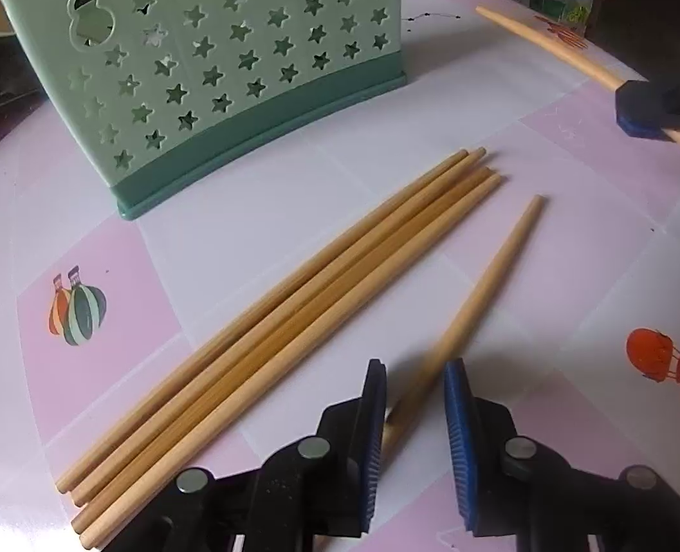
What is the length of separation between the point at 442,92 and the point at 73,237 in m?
0.23

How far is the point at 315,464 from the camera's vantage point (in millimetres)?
74

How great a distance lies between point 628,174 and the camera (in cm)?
16.1

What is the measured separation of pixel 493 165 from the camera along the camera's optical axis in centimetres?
17.3

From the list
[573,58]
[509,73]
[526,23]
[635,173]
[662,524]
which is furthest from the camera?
[526,23]

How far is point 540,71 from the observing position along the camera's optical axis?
8.44 inches

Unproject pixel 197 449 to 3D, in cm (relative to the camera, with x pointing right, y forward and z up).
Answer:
(-5.1, 12.1, -5.8)

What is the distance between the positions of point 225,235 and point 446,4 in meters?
0.28

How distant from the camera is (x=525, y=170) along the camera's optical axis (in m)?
0.17

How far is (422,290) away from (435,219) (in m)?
0.03

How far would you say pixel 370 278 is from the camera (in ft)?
0.48

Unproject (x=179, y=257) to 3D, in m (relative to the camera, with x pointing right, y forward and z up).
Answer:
(-0.074, 0.170, 0.009)

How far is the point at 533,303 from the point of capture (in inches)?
5.26

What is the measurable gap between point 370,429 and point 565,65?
273 mm

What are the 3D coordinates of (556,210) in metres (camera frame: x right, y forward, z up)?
(0.095, 0.155, 0.030)

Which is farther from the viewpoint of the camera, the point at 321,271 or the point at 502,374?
the point at 321,271

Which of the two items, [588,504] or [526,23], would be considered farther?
[526,23]

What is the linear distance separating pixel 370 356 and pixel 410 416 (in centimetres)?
2.5

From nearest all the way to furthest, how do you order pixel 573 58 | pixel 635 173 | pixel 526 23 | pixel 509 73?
pixel 573 58 → pixel 635 173 → pixel 509 73 → pixel 526 23

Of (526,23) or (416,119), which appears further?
(526,23)

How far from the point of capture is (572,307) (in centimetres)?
13.0

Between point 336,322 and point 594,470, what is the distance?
4.09 inches

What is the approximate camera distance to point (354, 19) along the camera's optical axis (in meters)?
0.17
